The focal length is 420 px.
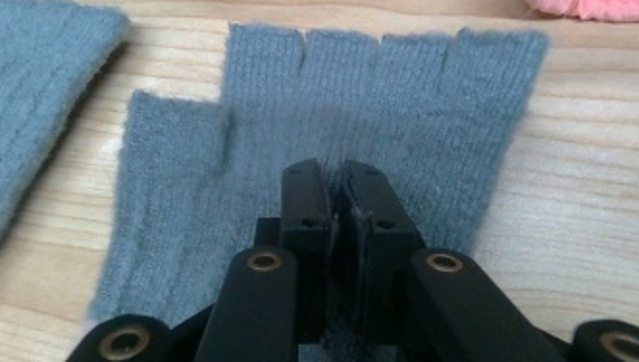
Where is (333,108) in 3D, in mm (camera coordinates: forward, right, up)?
(101, 3, 17)

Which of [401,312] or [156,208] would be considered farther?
[156,208]

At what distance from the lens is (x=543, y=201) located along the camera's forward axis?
118 mm

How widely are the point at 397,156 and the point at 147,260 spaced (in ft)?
0.20

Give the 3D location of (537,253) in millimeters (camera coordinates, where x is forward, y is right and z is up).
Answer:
(113, 56, -19)

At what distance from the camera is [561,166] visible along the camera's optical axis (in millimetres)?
122

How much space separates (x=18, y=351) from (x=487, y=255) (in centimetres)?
13.1

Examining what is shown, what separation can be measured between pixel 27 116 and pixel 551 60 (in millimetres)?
169

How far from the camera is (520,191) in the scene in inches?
4.72

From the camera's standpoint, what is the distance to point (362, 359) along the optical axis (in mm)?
78

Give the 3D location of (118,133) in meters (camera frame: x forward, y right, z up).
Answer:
(0.138, -0.069, 0.016)

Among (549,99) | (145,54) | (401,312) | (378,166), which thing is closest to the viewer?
(401,312)

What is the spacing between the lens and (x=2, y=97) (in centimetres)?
13.4

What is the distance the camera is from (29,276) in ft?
0.39

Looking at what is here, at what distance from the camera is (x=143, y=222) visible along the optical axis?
3.84 inches

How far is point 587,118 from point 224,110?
105 mm

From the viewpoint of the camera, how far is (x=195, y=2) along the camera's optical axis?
0.526 ft

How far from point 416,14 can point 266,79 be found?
0.07m

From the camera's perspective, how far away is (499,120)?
0.10 metres

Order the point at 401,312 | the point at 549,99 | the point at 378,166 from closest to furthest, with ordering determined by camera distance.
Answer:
1. the point at 401,312
2. the point at 378,166
3. the point at 549,99

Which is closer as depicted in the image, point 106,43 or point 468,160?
point 468,160

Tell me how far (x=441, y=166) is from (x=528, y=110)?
5.3 cm

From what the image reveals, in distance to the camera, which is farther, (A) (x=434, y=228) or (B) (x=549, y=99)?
(B) (x=549, y=99)
